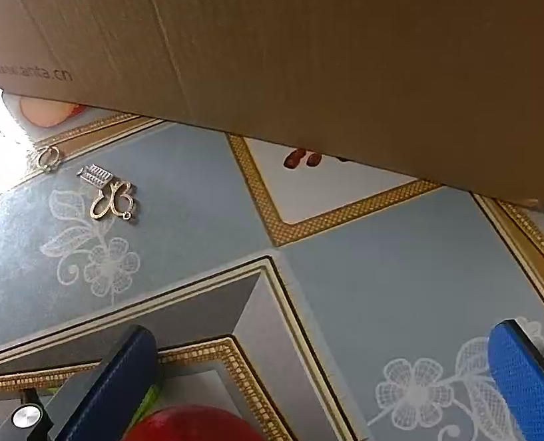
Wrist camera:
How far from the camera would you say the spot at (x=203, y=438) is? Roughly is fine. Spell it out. nine centimetres
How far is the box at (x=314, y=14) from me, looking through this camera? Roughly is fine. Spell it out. eight centimetres
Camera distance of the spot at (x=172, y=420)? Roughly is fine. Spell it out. nine centimetres
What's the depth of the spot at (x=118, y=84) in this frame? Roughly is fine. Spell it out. fourteen centimetres
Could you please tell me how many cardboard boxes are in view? There is one cardboard box in view.
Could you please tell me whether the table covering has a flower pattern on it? Yes, it does.
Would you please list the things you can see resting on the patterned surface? A cardboard box and small metallic jewellery-like pieces.
